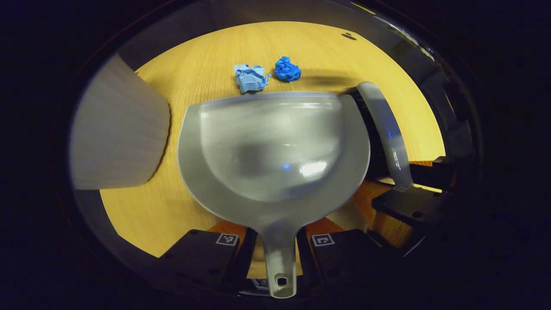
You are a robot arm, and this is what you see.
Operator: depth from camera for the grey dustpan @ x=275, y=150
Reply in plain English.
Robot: The estimated depth of the grey dustpan @ x=275, y=150 from the camera is 5.3 inches.
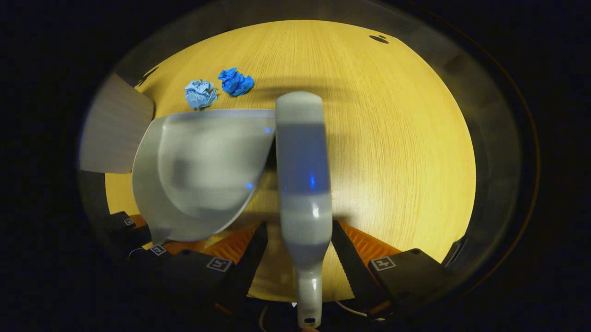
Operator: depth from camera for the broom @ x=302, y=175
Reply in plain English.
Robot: The estimated depth of the broom @ x=302, y=175 from the camera is 3.8 inches.
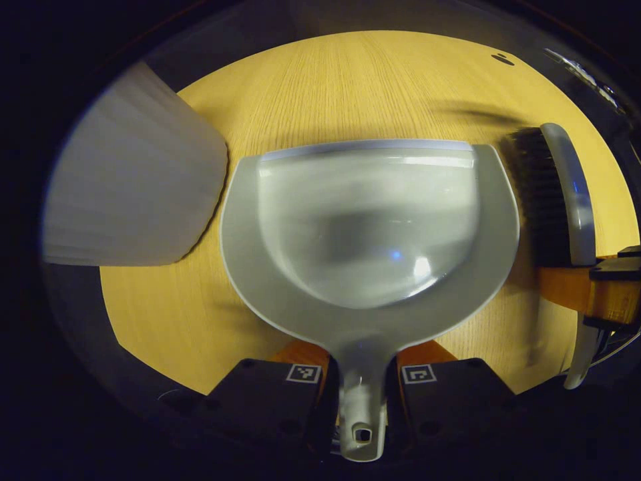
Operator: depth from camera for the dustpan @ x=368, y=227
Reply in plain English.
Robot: The estimated depth of the dustpan @ x=368, y=227 from the camera is 5.2 inches.
